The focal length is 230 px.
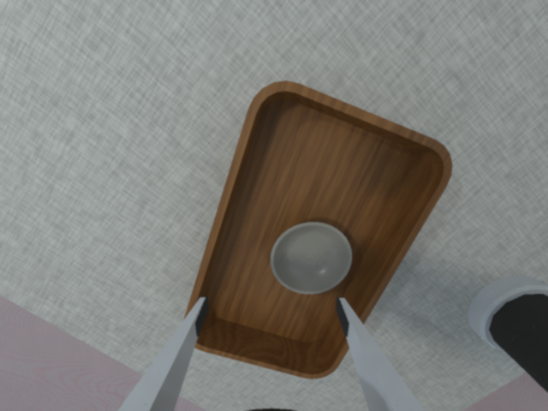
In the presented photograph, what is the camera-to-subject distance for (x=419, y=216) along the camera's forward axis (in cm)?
19.2

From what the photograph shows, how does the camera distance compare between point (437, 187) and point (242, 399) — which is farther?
point (242, 399)

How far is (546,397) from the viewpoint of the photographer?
1194mm

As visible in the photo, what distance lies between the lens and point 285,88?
16.1 cm

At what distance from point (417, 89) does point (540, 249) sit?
22.6cm

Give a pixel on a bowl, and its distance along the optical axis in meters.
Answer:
[311, 258], 0.241 meters

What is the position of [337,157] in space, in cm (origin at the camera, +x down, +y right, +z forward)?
(-4.4, 6.0, 21.4)

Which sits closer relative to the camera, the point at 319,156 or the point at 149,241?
the point at 319,156

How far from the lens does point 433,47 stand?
0.626 feet

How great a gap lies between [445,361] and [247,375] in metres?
0.26

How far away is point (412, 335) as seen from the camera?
0.926ft

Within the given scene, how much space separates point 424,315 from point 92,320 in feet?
1.29

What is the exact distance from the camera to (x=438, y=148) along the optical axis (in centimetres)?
17.4

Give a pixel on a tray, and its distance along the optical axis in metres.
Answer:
[302, 187], 0.223 metres

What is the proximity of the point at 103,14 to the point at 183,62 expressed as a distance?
0.07 meters

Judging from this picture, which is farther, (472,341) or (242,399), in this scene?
(242,399)

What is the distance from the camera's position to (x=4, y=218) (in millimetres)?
234

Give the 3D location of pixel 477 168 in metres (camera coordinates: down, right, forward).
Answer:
(-0.036, 0.196, 0.221)

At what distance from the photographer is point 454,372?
0.30 metres
